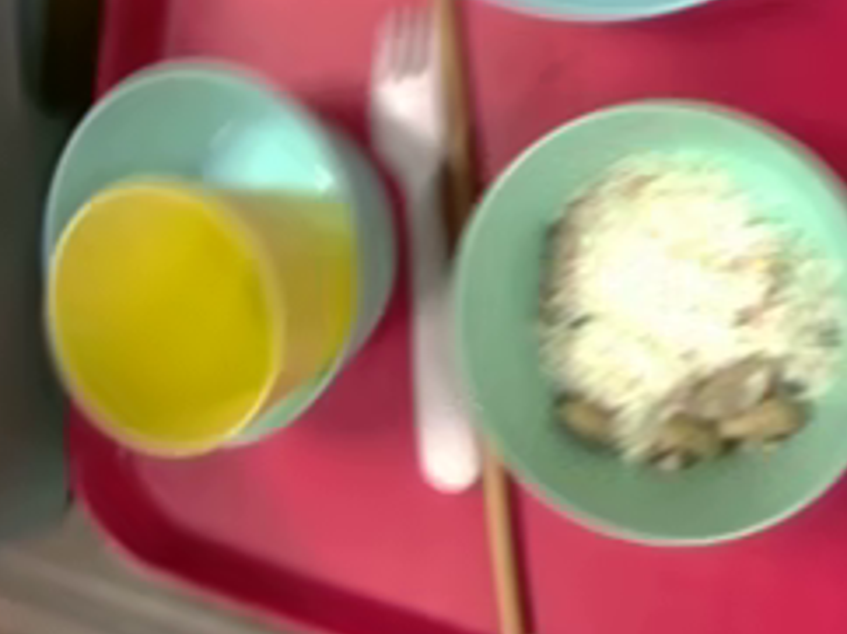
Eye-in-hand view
how far is it the green bowl at [705, 502] to the yellow cup at [201, 274]
A rough figure will do. 16 centimetres
Planning a pinch grasp on the yellow cup at [201, 274]: how wide is it? A rough figure will do. 9 centimetres
How far away does the wooden stick at [505, 548] sit from the point where this was shot? A rough figure will do. 37 centimetres
